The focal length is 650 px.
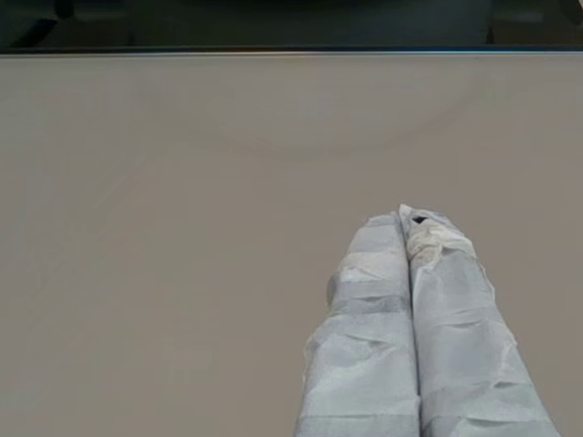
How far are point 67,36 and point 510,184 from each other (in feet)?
0.92

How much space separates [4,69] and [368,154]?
223 millimetres

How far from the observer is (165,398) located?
246 mm

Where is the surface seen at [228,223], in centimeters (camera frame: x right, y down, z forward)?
(-2.8, 0.3, 30.4)

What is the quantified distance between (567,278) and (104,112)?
25.2 cm

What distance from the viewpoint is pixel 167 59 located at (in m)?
0.40

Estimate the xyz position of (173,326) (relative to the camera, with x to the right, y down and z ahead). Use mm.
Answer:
(-47, 44, 268)

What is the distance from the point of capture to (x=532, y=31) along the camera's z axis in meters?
0.39

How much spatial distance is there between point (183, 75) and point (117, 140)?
6.1cm

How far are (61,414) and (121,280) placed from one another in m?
0.06

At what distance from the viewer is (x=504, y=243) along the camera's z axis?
0.935ft

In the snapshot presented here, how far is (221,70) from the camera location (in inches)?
15.21

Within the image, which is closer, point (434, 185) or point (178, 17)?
point (434, 185)

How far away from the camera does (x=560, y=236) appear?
0.28 metres

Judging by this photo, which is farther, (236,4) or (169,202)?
(236,4)

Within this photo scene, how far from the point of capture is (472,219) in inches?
11.65

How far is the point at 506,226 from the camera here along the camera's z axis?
291 millimetres

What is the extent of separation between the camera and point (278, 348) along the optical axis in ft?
0.84

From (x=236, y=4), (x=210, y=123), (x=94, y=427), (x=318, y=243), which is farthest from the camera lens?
(x=236, y=4)

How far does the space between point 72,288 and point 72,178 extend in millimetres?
70

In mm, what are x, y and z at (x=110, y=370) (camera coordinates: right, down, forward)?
(-69, 59, 256)

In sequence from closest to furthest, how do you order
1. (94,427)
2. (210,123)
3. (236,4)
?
1. (94,427)
2. (210,123)
3. (236,4)

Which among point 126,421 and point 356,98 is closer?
point 126,421
